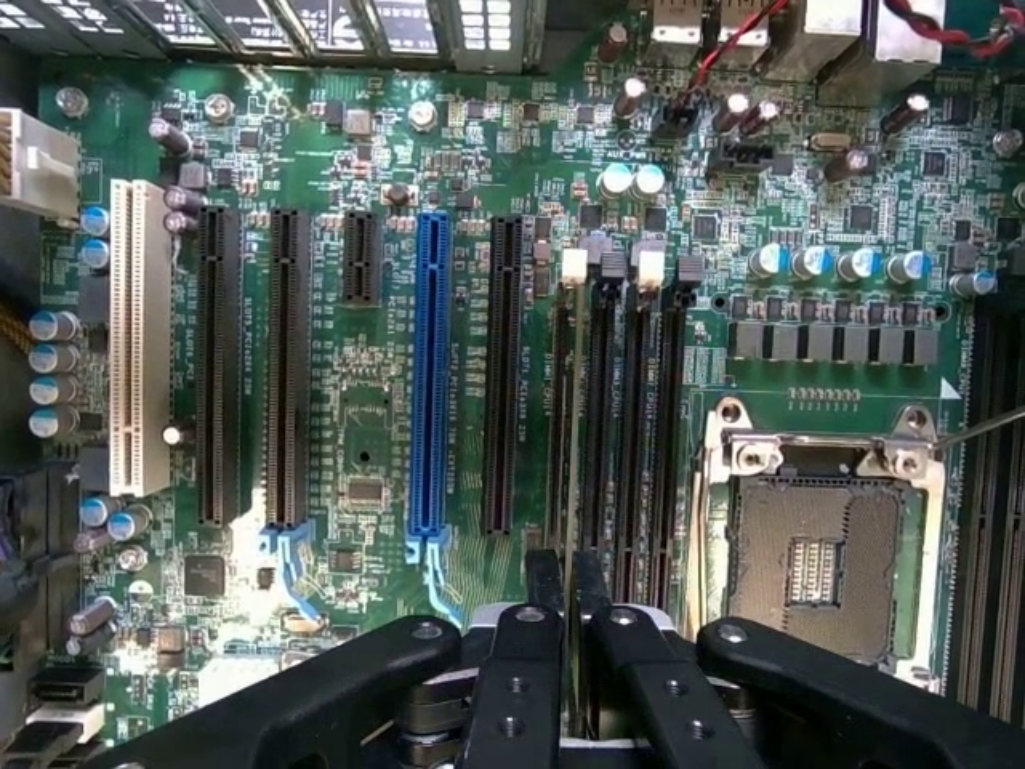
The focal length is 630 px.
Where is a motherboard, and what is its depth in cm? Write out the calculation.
Location: (407, 332)
Edges: (39, 399), (971, 342)
Apparent size = sqrt((971 - 39)**2 + (399 - 342)**2) = 934 px
Real size ~ 26.8 cm
Distance = focal length * real size / apparent size = 630 * 26.8 / 934 = 18.1 cm
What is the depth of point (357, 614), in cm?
18.6
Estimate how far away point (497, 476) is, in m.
0.179
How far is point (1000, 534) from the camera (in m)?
0.187
